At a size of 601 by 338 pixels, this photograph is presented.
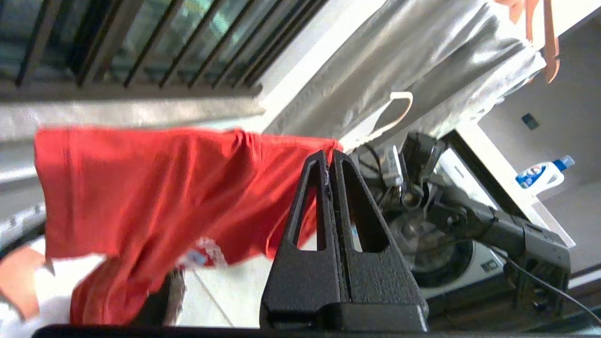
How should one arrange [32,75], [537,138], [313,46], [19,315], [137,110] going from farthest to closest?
[537,138]
[313,46]
[137,110]
[32,75]
[19,315]

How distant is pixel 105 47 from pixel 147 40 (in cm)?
13.9

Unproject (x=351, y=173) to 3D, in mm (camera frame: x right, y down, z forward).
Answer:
(19, 1, 118)

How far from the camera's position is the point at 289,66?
141.7 cm

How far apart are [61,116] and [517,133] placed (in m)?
2.21

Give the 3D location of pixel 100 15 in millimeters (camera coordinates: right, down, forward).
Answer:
(-475, -366, 709)

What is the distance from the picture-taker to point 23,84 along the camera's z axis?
676 millimetres

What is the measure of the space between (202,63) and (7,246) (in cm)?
82.0

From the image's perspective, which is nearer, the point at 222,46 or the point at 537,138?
the point at 222,46

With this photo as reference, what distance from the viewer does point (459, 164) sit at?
4.693 feet

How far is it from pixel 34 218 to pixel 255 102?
1.07 m

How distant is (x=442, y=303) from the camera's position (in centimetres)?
56.6

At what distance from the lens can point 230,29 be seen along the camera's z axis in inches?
42.02

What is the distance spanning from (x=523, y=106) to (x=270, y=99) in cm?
152.0

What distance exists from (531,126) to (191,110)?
1.92 m

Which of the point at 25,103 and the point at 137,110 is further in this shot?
the point at 137,110

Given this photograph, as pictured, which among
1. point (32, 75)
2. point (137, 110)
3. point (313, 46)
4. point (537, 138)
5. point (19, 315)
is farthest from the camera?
point (537, 138)

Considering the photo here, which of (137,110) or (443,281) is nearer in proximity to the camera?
(137,110)

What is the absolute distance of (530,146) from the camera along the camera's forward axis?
5.984ft

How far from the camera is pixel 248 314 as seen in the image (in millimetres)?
1134

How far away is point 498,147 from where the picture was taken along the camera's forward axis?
189.0cm

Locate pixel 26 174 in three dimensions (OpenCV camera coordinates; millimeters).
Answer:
(-728, 10, 792)

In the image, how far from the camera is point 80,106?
2.649ft
